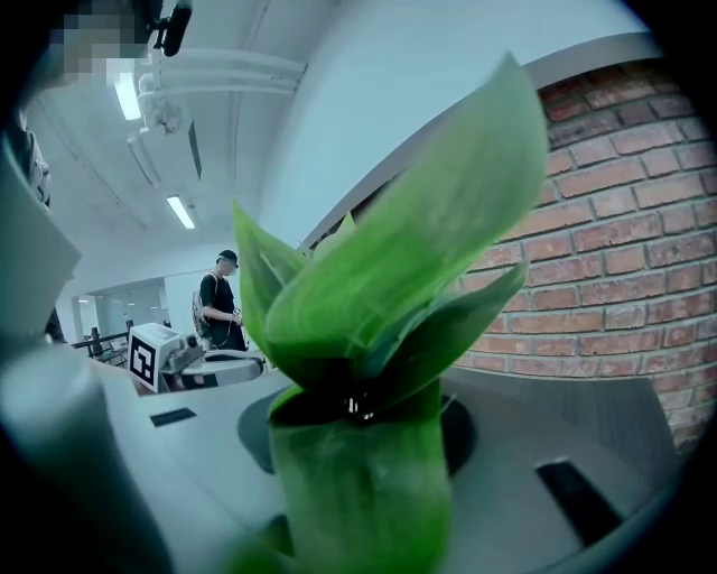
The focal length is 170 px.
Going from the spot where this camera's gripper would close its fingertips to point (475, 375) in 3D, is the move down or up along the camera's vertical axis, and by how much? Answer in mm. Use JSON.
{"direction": "down", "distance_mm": 214}

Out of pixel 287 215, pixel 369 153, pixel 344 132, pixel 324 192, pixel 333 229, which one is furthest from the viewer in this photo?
pixel 287 215

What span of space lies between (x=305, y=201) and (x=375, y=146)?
63.9 cm

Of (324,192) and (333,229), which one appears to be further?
(333,229)

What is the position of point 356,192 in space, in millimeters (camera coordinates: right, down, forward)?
(-7, -348, 606)

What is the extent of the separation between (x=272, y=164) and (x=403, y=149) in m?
1.99

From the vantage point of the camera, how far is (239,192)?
2530 mm

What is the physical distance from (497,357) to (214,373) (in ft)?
2.04

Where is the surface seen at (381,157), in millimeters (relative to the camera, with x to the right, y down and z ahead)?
(68, -376, 438)

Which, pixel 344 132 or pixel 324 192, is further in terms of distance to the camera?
pixel 324 192

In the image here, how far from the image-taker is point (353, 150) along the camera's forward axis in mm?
532

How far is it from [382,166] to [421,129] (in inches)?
6.64

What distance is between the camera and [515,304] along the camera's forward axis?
335 mm

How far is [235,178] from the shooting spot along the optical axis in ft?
7.14

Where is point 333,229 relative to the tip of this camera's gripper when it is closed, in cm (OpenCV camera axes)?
(-14.5, -37.3, 87.4)

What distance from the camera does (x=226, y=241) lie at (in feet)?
11.46

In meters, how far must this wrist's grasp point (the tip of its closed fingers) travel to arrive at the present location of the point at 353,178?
0.63

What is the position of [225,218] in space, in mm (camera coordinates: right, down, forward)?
(-3076, -1495, 3177)

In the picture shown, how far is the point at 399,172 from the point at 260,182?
3.03 meters

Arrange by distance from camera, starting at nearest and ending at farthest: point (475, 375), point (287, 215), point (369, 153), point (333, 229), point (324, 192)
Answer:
point (475, 375)
point (369, 153)
point (324, 192)
point (333, 229)
point (287, 215)

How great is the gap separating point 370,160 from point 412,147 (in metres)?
0.14

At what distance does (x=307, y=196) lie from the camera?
36.12 inches

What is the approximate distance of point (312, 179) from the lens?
84.1cm

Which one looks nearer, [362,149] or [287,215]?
[362,149]

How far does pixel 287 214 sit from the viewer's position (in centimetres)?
132.3

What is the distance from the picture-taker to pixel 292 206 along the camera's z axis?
3.808ft

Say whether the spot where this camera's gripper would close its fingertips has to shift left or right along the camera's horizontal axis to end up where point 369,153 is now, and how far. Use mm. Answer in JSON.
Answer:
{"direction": "right", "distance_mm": 41}
